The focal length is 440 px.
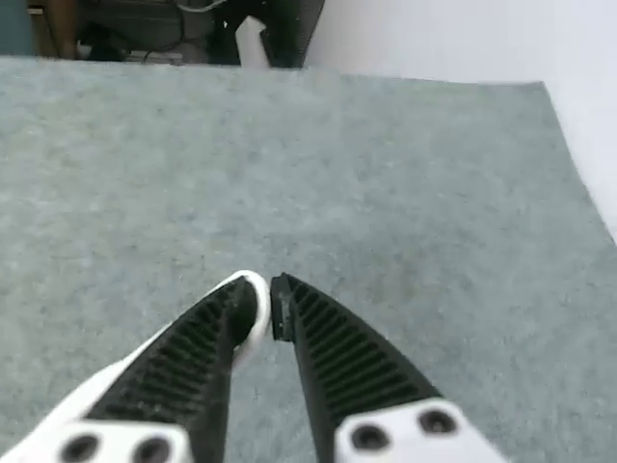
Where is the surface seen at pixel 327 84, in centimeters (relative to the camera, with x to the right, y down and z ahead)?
(2.1, -12.6, 38.8)

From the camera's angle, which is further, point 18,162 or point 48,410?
point 18,162

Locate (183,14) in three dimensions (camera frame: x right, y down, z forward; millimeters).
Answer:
(-381, -675, 1401)

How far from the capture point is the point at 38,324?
0.251 meters

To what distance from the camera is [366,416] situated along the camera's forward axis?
7.8cm

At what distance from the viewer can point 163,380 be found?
0.090 meters

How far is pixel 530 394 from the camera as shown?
313 mm

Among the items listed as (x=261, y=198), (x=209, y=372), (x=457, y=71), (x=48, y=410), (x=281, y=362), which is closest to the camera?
(x=209, y=372)

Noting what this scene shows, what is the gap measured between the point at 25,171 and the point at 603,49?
0.495 meters

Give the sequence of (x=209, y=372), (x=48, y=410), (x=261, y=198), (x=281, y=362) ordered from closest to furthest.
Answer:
(x=209, y=372)
(x=48, y=410)
(x=281, y=362)
(x=261, y=198)

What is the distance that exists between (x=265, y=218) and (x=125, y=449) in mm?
250

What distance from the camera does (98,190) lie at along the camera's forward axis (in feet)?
0.958

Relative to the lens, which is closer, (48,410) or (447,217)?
(48,410)

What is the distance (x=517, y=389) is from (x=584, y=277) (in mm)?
127

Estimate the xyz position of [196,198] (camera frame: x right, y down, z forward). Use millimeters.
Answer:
(-75, -20, 308)

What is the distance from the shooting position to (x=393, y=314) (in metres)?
0.312

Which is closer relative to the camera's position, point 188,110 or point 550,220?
point 188,110

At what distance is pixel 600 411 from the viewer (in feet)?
1.061

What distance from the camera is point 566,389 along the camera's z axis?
12.74 inches

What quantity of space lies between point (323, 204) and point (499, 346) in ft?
0.549

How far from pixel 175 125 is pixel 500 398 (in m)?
0.305

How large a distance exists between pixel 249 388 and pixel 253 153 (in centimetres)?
16.9

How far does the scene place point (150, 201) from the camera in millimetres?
298
